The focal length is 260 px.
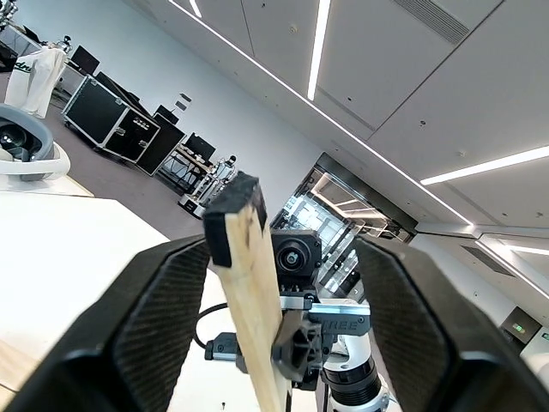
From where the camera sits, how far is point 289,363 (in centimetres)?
11.8

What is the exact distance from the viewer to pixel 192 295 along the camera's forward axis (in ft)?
0.259

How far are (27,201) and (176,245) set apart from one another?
586 millimetres

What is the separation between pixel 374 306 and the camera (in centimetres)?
8.1

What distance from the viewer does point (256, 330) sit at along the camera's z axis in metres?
0.090

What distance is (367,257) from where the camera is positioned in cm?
8.5

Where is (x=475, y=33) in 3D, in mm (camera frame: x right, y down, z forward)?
(1340, -1316, 1760)

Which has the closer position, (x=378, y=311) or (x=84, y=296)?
(x=378, y=311)

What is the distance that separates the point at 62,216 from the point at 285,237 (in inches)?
20.15

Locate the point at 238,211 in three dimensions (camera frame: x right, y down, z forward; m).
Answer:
(-0.010, -0.003, 0.063)

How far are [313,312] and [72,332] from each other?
15.9 centimetres

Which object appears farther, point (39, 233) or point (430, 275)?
point (39, 233)

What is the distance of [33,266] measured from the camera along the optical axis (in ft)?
1.163

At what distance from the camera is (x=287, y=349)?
0.387ft

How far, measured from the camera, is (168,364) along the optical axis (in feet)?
0.205

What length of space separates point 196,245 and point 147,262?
1.5cm

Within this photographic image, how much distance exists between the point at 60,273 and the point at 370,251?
460 mm

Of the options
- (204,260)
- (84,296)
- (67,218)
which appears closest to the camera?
(204,260)

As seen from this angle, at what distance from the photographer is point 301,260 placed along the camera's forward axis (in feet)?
0.724

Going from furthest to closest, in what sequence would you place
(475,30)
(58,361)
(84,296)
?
(475,30) → (84,296) → (58,361)

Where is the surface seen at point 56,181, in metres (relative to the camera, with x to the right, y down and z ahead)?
(-0.517, -0.100, 0.600)

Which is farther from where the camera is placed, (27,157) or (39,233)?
(27,157)

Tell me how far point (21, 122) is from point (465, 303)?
0.771m
